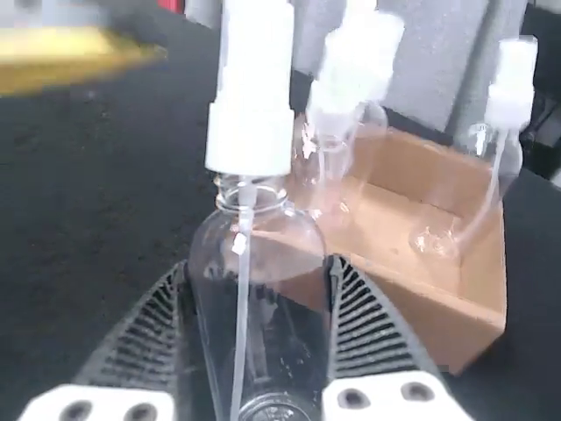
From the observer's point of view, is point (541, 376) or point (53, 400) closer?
point (53, 400)

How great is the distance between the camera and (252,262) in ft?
0.35

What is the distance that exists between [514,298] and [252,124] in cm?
26.6

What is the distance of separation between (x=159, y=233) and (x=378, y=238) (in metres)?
0.16

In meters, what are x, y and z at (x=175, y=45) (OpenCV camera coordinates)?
(-0.123, -0.198, 0.490)

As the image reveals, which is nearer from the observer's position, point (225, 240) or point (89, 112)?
point (225, 240)

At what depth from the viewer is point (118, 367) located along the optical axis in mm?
83

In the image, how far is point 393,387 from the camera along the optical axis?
0.248 feet

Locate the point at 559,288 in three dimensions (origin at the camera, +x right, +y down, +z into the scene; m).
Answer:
(0.209, 0.060, 0.292)

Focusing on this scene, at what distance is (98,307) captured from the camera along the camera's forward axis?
229 mm

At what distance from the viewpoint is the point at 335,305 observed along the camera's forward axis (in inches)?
4.00

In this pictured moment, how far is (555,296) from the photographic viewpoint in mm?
286

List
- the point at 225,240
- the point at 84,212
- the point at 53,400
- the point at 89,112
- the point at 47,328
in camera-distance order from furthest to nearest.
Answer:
the point at 89,112, the point at 84,212, the point at 47,328, the point at 225,240, the point at 53,400

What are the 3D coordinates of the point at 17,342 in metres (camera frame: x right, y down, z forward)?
(-0.135, 0.071, 0.208)

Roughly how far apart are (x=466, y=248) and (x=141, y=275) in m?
0.23

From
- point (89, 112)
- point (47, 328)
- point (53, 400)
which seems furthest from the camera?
point (89, 112)

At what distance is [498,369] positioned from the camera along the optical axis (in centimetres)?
23.7

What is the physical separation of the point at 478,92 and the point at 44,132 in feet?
1.93

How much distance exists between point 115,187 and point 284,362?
9.16 inches

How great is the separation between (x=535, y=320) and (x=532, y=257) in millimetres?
63

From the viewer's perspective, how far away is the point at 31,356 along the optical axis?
204 mm

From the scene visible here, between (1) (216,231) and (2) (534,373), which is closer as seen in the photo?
(1) (216,231)

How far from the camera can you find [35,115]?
0.35 meters
